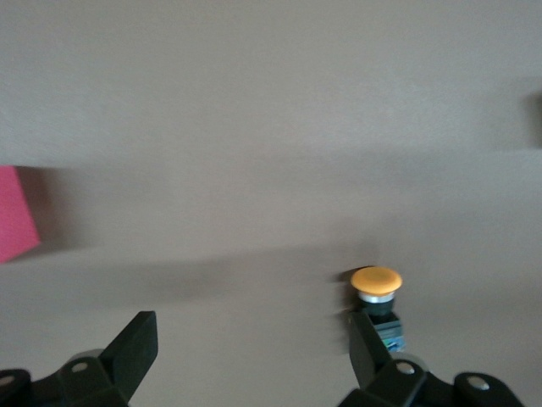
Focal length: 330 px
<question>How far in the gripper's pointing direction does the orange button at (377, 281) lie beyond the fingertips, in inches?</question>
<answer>Roughly 4.0 inches</answer>
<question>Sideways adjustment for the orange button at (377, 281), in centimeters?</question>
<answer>9.4 centimeters to the right</answer>
